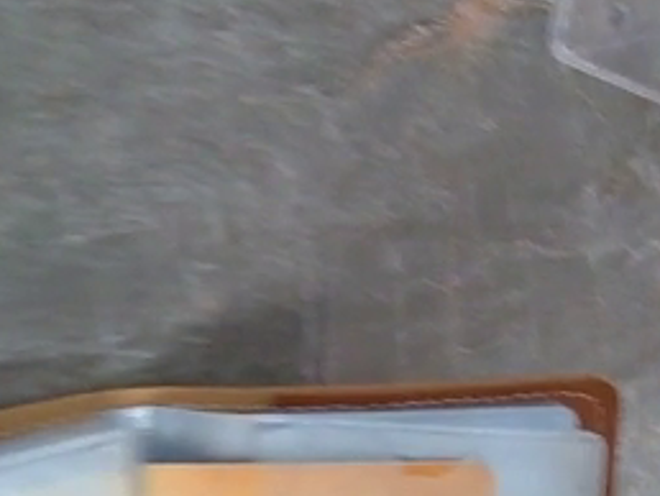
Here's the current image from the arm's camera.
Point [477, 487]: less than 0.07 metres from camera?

No.

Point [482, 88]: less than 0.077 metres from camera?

No.

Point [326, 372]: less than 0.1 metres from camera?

No.

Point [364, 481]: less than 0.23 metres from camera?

Yes.

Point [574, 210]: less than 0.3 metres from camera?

Yes.

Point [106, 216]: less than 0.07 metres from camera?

No.

